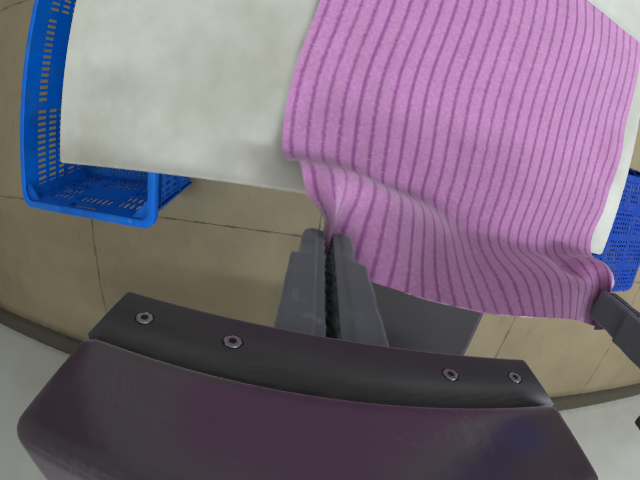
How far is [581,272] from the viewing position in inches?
8.33

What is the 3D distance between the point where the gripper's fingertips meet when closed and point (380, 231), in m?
0.04

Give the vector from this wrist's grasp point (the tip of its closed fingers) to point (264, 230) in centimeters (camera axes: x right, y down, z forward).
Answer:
(-16.9, -3.5, 79.7)

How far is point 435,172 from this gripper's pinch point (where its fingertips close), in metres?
0.11

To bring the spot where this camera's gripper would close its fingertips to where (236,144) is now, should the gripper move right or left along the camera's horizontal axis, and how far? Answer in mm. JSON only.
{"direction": "left", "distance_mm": 62}

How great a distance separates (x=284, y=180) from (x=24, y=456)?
4.169 ft

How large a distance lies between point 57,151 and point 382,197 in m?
1.00

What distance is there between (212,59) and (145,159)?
0.302 ft

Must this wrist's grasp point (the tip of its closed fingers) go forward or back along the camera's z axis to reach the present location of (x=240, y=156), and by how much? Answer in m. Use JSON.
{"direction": "forward", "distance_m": 0.042}

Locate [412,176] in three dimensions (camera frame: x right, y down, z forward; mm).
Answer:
(67, -46, 231)

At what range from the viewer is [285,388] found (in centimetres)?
5.7

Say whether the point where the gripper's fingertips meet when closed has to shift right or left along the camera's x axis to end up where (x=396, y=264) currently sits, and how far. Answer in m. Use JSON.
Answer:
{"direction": "right", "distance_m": 0.042}

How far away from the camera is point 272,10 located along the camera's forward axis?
189 mm

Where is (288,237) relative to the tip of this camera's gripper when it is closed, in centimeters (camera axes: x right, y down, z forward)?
(-9.7, -1.4, 80.4)

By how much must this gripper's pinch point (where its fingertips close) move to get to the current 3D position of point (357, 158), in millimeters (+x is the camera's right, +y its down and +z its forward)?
(24, -63, 41)

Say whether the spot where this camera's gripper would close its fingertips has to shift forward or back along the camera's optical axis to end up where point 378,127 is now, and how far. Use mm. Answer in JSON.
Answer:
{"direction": "forward", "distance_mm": 33}

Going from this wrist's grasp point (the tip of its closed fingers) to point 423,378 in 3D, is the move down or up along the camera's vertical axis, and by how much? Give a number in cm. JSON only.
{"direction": "down", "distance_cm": 2.5}

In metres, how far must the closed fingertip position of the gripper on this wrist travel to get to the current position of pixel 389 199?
0.05

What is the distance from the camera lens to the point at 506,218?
24.1 centimetres

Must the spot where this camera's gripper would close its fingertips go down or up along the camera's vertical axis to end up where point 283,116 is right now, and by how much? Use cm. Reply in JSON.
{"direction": "up", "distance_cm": 9.2}
